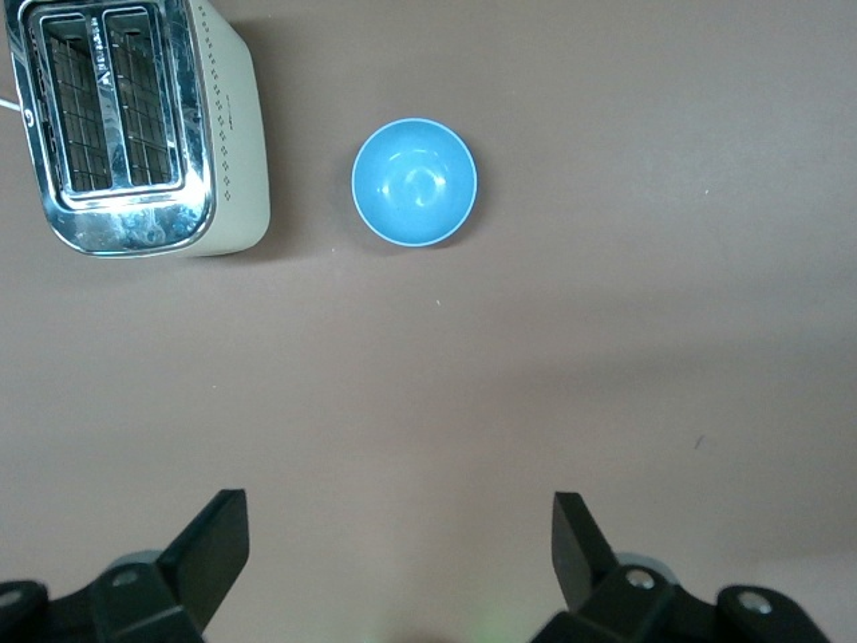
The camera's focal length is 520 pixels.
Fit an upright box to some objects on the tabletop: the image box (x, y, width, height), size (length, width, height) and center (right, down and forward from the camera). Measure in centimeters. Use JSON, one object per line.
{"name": "blue bowl", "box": [352, 118, 125, 128], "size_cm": [13.3, 13.1, 3.9], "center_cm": [-1.5, -15.3, 58.4]}

